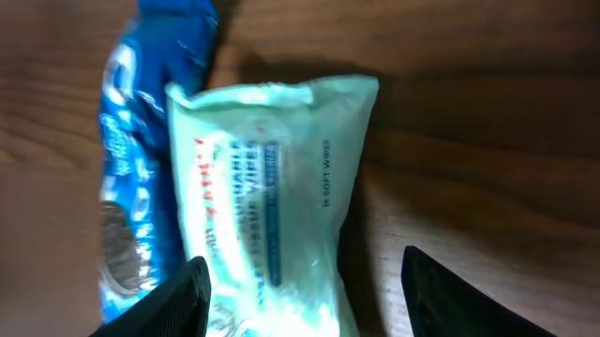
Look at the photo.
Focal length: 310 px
Is the blue packet at pixel [161, 54] still farther away than 120 mm along the line the tool tip is pointing? Return JSON.
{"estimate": false}
In this wrist-cam shot, is the blue packet at pixel [161, 54] on the left or the right side of the fingers? Return JSON.
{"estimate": "left"}
How far in front of the end effector tip, along its axis, is the pale green wipes packet at pixel [267, 139] (mm)? A rough figure will do. Return JSON.
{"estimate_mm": 20}
on the wrist cam picture how far up or down is the pale green wipes packet at pixel [267, 139] from where the fingers aim
Report lengths in mm. A rough figure will do. Return JSON. Positive means down.
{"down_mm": -39}
